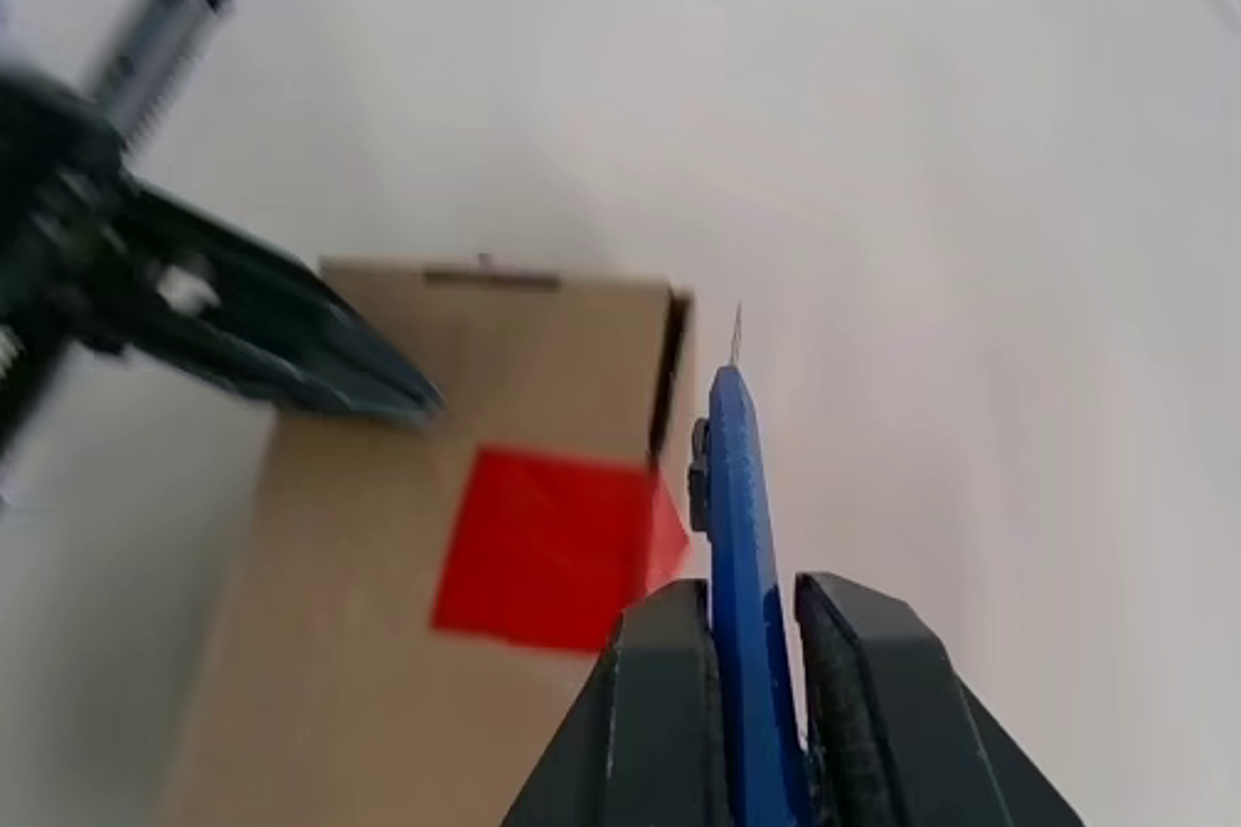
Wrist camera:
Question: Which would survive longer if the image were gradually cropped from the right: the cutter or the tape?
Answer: the tape

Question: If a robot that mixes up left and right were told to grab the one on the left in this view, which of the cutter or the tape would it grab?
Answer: the cutter

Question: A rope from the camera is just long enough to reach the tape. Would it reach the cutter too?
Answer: yes

